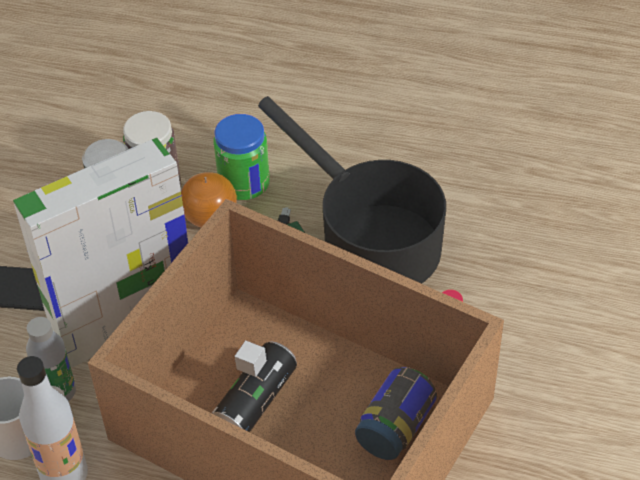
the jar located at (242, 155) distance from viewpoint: 1.93 meters
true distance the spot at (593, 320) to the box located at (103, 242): 0.67 meters
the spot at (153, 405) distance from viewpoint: 1.60 meters
